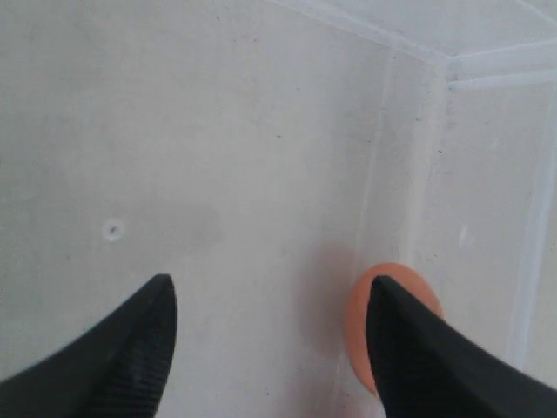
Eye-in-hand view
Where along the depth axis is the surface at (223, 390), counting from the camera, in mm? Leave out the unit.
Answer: 178
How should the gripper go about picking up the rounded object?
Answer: Center the open fingers over it, keep them clear of the nearby wall, and close gently so it doesn't slip or roll.
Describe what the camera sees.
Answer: The view looks down into a pale, smooth container, with its walls meeting at a corner toward the upper right. A rounded orange-red object rests near the lower right, partly hidden by one of two dark, blurry gripper fingers at the bottom edge. A small whitish spot shows on the surface at the left.
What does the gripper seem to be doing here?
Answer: Probably reaching for an item in a bin
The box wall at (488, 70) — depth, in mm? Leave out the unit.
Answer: 251
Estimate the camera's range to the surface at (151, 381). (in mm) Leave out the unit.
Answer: 98
